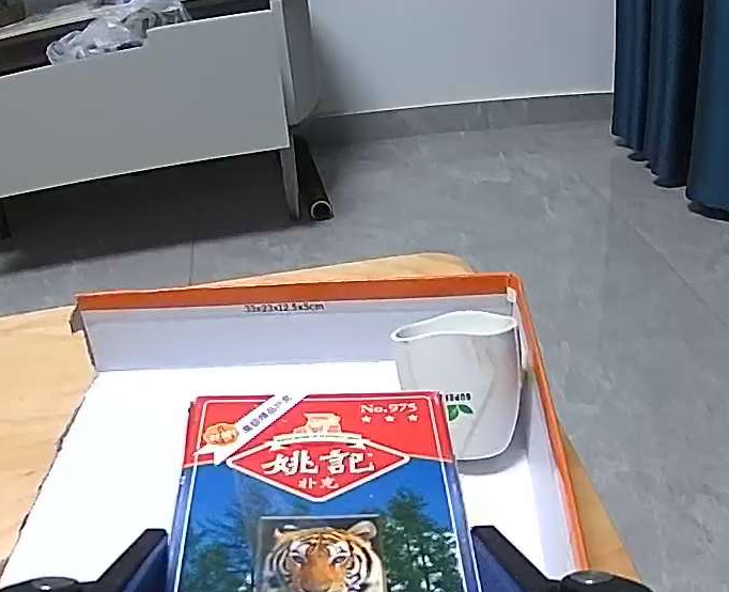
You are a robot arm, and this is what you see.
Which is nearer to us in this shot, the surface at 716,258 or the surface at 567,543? The surface at 567,543 is in front.
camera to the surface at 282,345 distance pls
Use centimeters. 39.6 centimeters, roughly.
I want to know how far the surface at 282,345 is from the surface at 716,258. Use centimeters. It's about 106.0 centimeters.
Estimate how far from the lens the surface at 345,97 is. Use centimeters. Approximately 171.1 centimeters.
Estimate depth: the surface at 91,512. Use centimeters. The depth is 32.0 centimeters.
